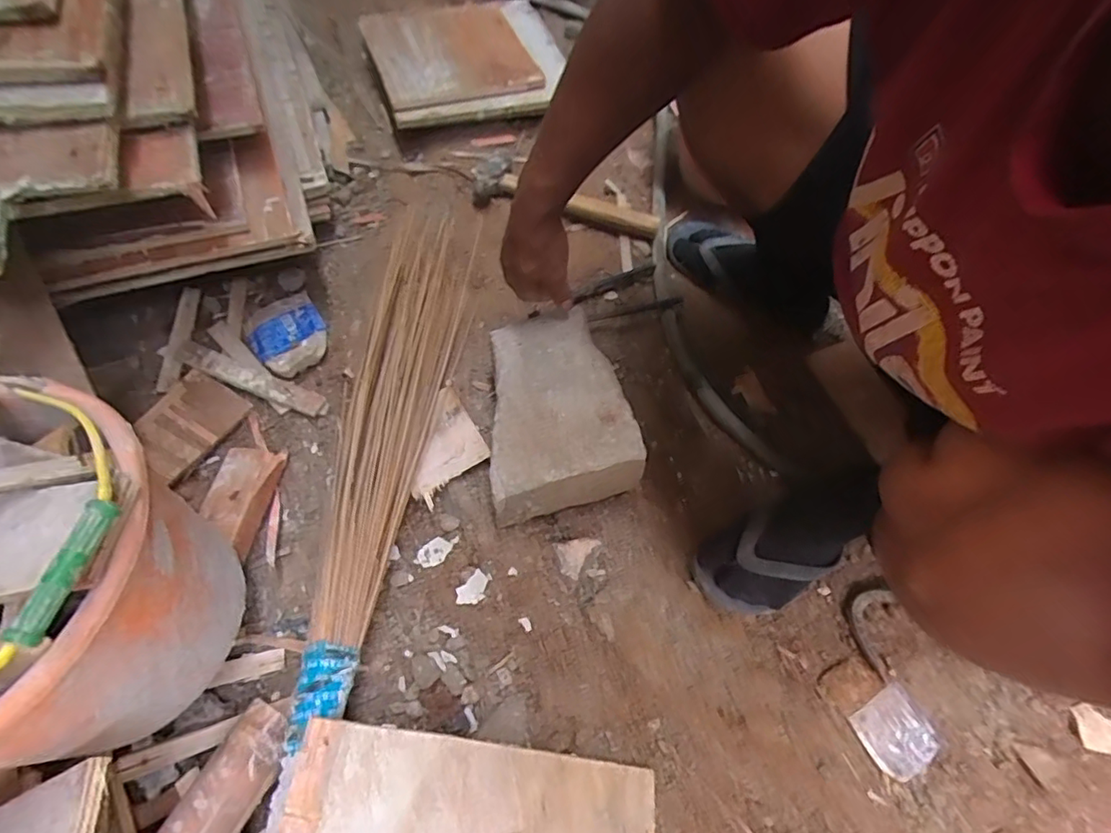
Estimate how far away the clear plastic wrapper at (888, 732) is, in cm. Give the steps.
Edge pixels: (869, 699), (925, 771)
Actual size ≈ 9.4 cm
Size in pixels = √((925 − 869)² + (771 − 699)²) = 91 px
Focal length ≈ 550 px
Distance from the camera = focal length × actual size / size in pixels = 550 × 9.4 / 91 = 56.8 cm
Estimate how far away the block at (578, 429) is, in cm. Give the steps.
Edge pixels: (571, 308), (571, 508)
Actual size ≈ 23.2 cm
Size in pixels = 508 − 308 = 200 px
Distance from the camera = focal length × actual size / size in pixels = 550 × 23.2 / 200 = 63.8 cm
